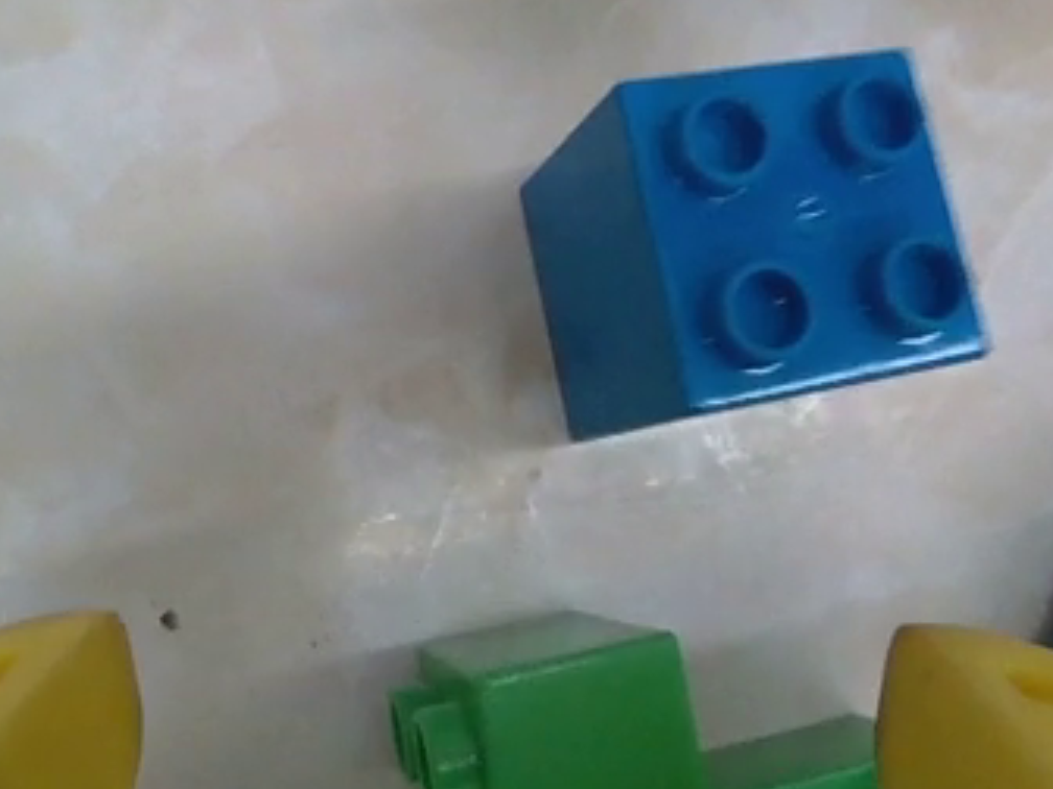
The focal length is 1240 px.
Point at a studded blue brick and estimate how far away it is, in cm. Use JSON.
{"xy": [741, 230], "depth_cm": 11.4}
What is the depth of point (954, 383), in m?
0.158
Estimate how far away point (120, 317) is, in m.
0.137
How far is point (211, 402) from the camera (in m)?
0.137
